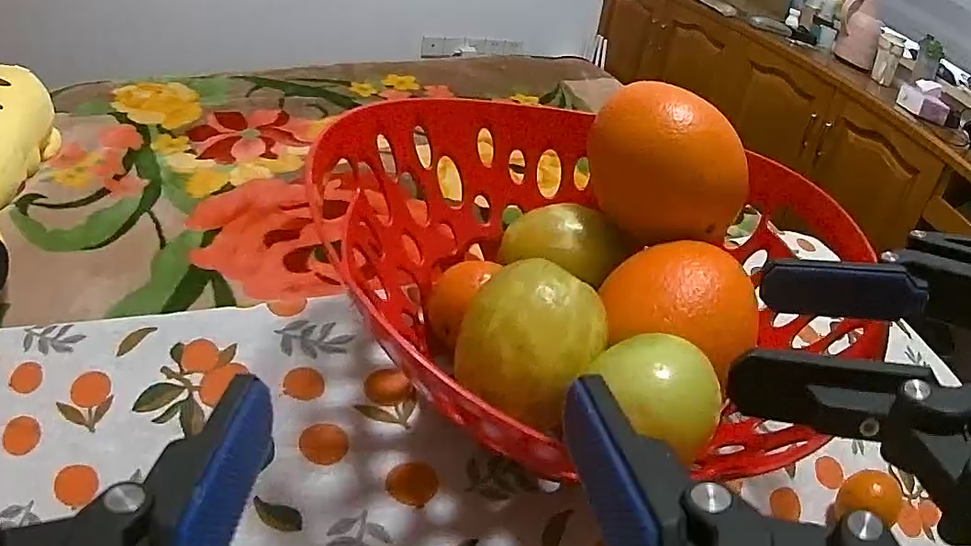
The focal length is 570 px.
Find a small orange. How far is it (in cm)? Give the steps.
Location: (444, 302)
Opposite edges: (433, 332), (477, 259)
Apparent span = √((477 − 433)² + (332 − 259)²) = 85 px
Physical span ≈ 3.9 cm
Distance = focal length × physical span / apparent span = 570 × 3.9 / 85 = 26.2 cm
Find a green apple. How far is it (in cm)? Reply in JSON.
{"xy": [664, 384], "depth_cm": 15.6}
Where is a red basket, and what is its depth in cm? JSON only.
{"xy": [383, 165], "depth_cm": 26.3}
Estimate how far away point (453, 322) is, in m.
0.242
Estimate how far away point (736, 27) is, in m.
1.482
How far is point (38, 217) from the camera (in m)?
0.665
